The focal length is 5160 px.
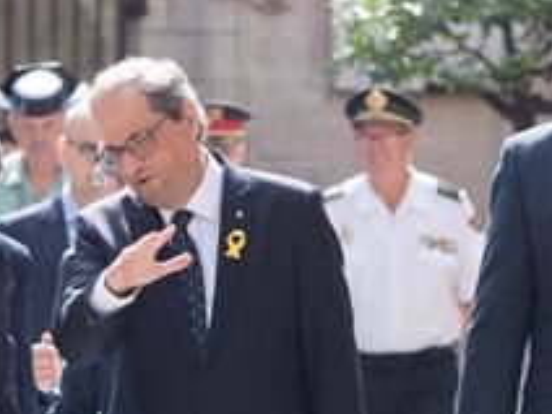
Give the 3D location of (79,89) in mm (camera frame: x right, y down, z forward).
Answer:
(-654, -390, 17181)

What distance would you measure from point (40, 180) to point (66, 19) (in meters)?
7.60

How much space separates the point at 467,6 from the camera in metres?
20.6

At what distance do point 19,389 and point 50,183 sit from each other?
5.60 metres

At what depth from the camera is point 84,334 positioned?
35.8 feet

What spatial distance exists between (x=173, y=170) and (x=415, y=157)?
13842mm

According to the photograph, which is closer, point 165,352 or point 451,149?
point 165,352

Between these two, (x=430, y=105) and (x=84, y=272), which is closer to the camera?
(x=84, y=272)

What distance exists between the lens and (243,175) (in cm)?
1133

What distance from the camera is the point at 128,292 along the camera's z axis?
35.2 feet

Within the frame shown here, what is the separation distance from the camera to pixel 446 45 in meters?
22.8

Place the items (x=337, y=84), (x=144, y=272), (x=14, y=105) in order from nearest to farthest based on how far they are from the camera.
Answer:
(x=144, y=272) → (x=14, y=105) → (x=337, y=84)

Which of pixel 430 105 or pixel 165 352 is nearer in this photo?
pixel 165 352

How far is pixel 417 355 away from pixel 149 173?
25.2 feet

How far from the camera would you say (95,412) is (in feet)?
38.8

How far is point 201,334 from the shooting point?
1115 cm

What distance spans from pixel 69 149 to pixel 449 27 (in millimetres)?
6488

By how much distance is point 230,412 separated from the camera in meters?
11.1

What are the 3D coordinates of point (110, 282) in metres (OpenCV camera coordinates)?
(-0.34, 0.16, 10.70)

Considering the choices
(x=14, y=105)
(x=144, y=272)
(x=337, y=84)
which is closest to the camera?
(x=144, y=272)

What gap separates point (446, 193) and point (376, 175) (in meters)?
0.28

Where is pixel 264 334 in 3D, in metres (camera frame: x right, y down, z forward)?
(-0.03, 0.28, 11.16)

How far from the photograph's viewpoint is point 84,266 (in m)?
11.3
